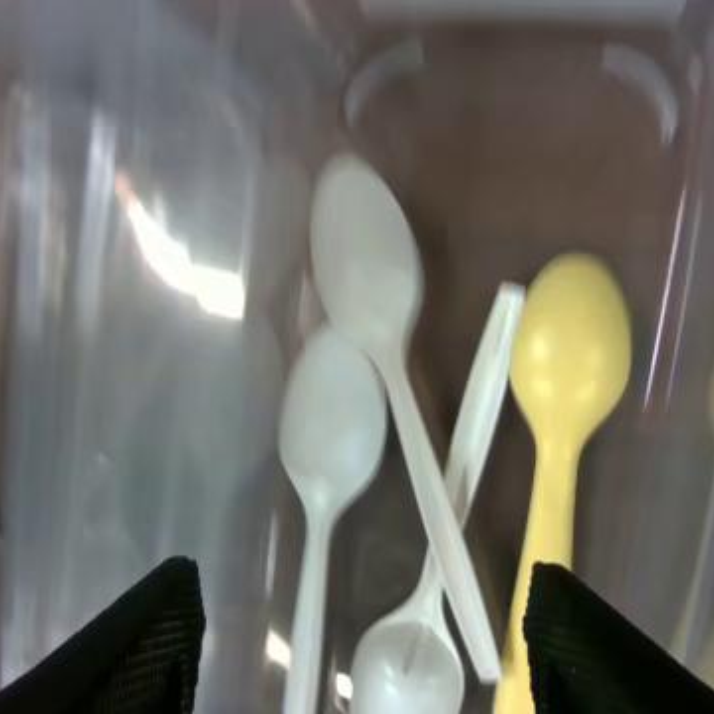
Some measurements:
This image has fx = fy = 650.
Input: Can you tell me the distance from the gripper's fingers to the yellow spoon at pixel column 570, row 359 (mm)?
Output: 115 millimeters
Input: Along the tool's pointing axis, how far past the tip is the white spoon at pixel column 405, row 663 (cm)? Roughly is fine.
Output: 8 centimeters
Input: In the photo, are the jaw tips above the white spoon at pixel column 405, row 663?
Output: Yes
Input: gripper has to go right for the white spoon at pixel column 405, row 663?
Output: Yes
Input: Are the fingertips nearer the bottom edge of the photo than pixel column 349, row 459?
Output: Yes
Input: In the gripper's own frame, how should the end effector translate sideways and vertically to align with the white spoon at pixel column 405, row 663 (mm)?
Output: Right: 14 millimeters and down: 110 millimeters
